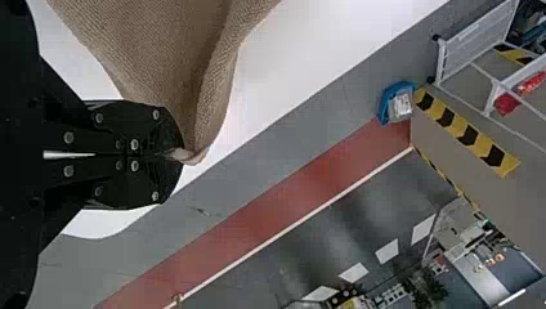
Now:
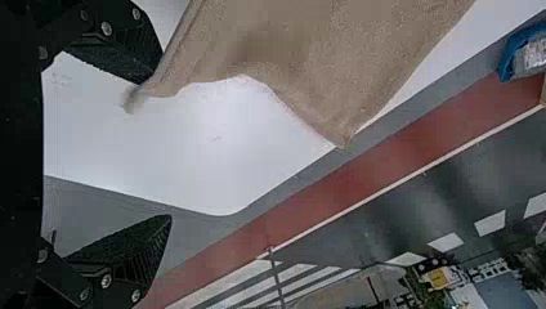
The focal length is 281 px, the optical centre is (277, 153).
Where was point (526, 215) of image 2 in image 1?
[413, 242]
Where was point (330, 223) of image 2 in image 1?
[244, 262]
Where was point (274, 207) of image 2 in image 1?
[184, 248]
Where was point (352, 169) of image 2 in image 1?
[263, 203]
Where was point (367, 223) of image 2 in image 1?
[281, 259]
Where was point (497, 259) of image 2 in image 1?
[396, 284]
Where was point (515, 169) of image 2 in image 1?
[401, 201]
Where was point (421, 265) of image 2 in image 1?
[334, 299]
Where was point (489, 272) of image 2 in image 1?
[391, 297]
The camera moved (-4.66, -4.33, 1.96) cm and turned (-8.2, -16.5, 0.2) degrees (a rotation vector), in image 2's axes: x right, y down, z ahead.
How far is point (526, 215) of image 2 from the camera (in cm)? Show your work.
In image 1: (413, 242)
Lens distortion: small
With the camera's turn undone = (413, 242) rotated by (8.2, 16.5, -0.2) degrees = (525, 212)
Shift in y = 212 - 215 = -3 px, too small to triangulate
Estimated depth ≈ 593.3 cm
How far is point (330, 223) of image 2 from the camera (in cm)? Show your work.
In image 1: (244, 262)
Lens distortion: small
With the camera's turn undone = (244, 262) rotated by (8.2, 16.5, -0.2) degrees = (326, 218)
Shift in y = 218 - 223 = -5 px, too small to triangulate
Estimated depth ≈ 307.6 cm
